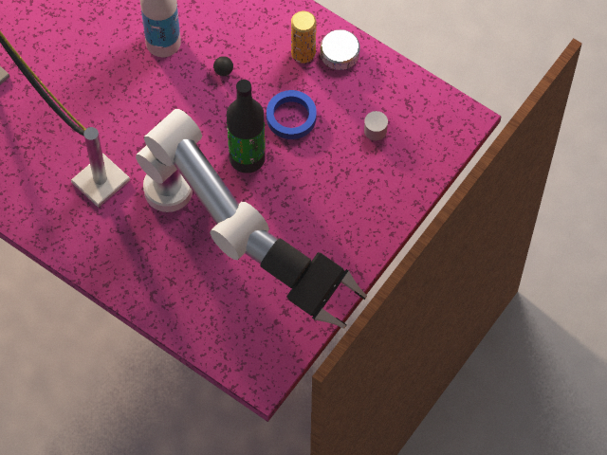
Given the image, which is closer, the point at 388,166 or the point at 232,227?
the point at 232,227

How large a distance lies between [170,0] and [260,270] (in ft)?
1.936

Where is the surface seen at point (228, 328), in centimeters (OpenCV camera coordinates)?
(-15.2, 20.3, 390.2)

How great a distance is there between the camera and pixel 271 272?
3.694 meters

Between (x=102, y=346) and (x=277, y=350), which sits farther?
(x=102, y=346)

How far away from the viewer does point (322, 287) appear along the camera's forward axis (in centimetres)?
369.1

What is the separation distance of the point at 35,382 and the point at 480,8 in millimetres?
1541

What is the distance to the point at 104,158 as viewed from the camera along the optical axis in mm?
4051

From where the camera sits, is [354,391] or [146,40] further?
[146,40]

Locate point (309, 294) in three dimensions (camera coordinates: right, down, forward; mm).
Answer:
(12, 127, 3689)

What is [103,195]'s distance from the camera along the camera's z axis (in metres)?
4.013

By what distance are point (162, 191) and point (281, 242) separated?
38.6 cm

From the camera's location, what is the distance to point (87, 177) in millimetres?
4031

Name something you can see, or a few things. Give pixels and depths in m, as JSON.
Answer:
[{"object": "bottle", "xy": [246, 131], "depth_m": 3.888}]

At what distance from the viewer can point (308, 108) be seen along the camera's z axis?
4098mm

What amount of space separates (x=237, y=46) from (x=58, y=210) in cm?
53.9

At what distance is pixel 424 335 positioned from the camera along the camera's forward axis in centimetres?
401.9

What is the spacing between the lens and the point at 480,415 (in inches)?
182.82
